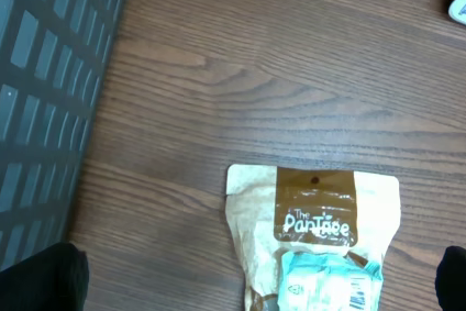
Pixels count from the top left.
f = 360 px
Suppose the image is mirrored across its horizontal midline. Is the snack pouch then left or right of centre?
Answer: Right
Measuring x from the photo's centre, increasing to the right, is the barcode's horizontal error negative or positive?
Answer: Positive
